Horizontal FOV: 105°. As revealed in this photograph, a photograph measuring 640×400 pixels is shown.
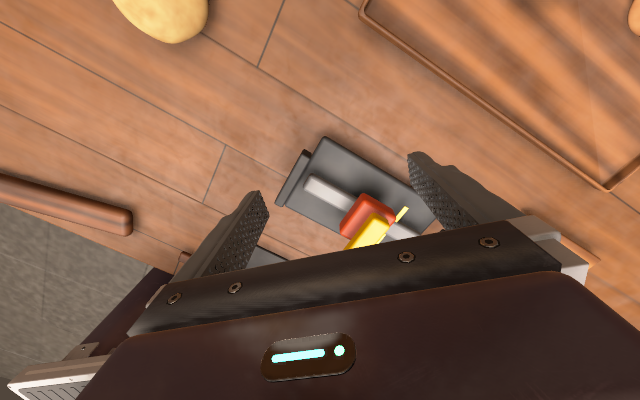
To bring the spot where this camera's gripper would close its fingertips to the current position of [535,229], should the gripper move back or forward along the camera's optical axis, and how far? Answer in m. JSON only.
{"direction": "back", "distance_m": 0.110}

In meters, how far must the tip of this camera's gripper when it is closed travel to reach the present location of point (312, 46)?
0.26

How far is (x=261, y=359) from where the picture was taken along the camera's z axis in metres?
0.05

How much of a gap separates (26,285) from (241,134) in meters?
2.44

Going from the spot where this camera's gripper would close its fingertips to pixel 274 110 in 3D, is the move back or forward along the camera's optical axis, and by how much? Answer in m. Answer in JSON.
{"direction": "forward", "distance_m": 0.198}

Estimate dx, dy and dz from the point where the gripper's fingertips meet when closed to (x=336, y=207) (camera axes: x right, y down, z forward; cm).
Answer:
(1.6, 2.2, 21.3)

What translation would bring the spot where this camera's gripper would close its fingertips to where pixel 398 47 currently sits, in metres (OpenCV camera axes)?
(0.096, -0.197, 0.149)

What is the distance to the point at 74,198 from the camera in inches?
17.76

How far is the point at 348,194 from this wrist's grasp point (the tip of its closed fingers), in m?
0.21

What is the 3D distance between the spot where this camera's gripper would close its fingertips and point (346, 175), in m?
0.21

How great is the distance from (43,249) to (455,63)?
2.35 metres

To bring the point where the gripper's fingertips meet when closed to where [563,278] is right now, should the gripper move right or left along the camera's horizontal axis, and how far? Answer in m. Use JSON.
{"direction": "right", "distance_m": 0.038}

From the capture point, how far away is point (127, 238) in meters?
0.51

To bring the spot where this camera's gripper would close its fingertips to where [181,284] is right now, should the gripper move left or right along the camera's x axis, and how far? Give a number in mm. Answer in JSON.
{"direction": "left", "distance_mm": 57}

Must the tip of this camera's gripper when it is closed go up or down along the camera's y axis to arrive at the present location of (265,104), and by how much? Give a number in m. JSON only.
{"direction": "up", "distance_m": 0.138}

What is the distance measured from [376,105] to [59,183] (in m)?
0.59

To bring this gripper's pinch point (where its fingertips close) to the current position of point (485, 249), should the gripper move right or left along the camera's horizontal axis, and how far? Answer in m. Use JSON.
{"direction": "right", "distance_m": 0.031}

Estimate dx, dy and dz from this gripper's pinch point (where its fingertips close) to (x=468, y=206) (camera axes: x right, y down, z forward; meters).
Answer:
(0.049, 0.012, -0.087)

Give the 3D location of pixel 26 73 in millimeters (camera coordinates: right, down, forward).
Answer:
(-450, -194, 377)

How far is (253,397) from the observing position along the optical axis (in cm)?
4.4
